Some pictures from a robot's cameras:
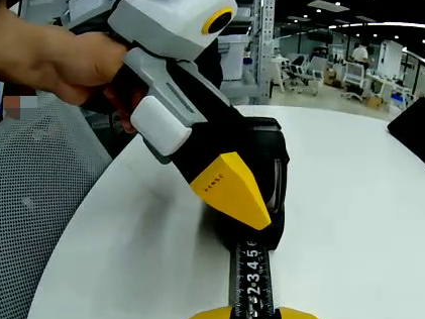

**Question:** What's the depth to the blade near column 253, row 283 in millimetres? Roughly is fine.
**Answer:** The distance from the camera to the blade near column 253, row 283 is 111 millimetres.

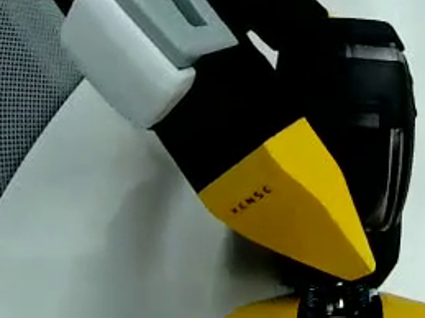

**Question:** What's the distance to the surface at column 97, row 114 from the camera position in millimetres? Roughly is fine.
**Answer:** The estimated depth of the surface at column 97, row 114 from the camera is 257 millimetres.

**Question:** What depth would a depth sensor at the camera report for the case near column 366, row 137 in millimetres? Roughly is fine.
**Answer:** The picture puts the case near column 366, row 137 at a depth of 96 millimetres.

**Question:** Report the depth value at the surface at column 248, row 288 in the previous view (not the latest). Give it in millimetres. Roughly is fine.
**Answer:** The surface at column 248, row 288 in the previous view (not the latest) is at a depth of 108 millimetres.

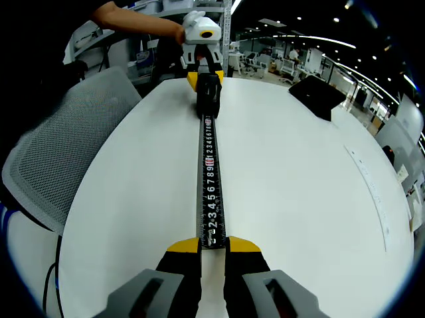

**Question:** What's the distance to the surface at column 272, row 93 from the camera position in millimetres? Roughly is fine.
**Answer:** The surface at column 272, row 93 is at a depth of 403 millimetres.

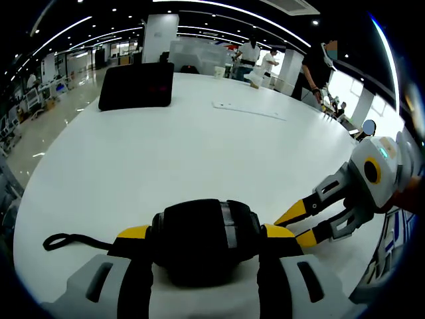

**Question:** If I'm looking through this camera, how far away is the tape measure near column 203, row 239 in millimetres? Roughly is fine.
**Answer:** In this image, the depth of the tape measure near column 203, row 239 is roughly 68 millimetres.

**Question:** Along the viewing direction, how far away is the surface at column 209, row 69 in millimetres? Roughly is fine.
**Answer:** As far as I can tell, the surface at column 209, row 69 is 899 millimetres from the camera.

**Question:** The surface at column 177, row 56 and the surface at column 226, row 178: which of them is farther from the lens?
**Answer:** Ranking the surface at column 177, row 56 and the surface at column 226, row 178 by depth, the farther comes out as the surface at column 177, row 56.

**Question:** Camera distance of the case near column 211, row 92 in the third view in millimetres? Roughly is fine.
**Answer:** The camera depth at the case near column 211, row 92 in the third view is 236 millimetres.

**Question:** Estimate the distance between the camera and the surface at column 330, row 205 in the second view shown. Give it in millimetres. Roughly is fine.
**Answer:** From the lens, the surface at column 330, row 205 in the second view shown is about 83 millimetres away.

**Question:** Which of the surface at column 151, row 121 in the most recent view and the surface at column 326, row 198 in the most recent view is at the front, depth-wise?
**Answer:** Of the surface at column 151, row 121 in the most recent view and the surface at column 326, row 198 in the most recent view, the one in front from the camera's view is the surface at column 326, row 198 in the most recent view.

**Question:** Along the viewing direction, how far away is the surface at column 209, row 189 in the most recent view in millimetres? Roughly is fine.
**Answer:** Relative to the camera, the surface at column 209, row 189 in the most recent view sits at a depth of 200 millimetres.

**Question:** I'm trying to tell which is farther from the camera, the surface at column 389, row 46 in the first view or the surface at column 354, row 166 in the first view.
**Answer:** Depth comparison of the surface at column 389, row 46 in the first view and the surface at column 354, row 166 in the first view: the farther is the surface at column 389, row 46 in the first view.

